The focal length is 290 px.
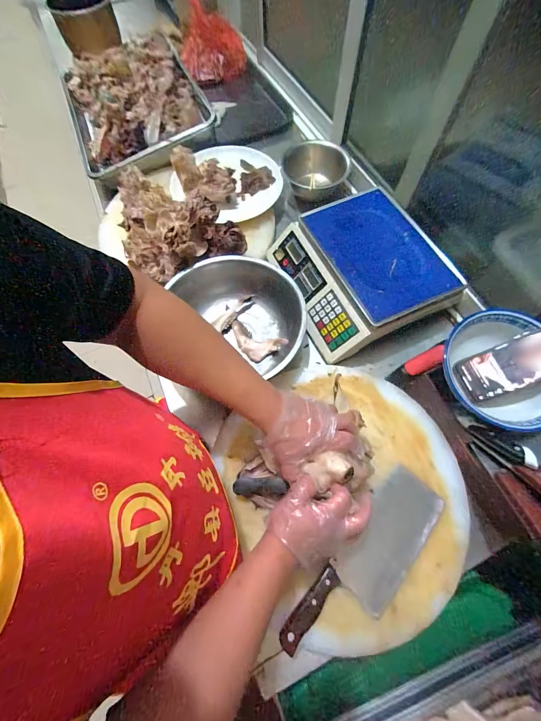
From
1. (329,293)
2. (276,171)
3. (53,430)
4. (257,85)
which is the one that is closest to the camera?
(53,430)

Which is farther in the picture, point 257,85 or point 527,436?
point 257,85

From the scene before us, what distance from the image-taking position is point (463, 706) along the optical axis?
1.323ft

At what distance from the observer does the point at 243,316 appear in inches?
26.70

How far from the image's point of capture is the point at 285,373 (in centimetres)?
59.2

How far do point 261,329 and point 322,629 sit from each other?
545 millimetres

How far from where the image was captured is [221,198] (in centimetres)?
72.9

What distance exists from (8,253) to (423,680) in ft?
2.405

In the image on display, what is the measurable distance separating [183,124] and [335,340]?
71.4 centimetres

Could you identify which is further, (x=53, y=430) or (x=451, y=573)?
(x=451, y=573)

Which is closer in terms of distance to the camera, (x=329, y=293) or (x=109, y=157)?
(x=329, y=293)

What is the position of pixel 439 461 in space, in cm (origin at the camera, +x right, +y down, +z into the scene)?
(30.0, 17.9, 51.1)

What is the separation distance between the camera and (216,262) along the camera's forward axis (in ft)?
2.066

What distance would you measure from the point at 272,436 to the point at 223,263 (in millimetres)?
410

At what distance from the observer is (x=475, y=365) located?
0.495 metres

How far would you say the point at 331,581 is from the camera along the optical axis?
44.6cm

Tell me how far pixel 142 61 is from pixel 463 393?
122.1cm

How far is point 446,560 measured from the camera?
45.9cm

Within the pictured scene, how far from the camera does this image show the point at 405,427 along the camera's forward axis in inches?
21.14

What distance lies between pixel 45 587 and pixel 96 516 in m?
0.044

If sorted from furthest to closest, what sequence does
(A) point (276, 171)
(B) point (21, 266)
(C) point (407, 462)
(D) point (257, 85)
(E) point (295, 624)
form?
(D) point (257, 85) > (A) point (276, 171) > (C) point (407, 462) > (E) point (295, 624) > (B) point (21, 266)

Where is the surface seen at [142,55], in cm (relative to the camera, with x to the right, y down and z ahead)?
(-37.1, -88.4, 83.8)

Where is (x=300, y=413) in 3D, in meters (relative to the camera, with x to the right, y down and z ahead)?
(0.042, 0.074, 0.403)
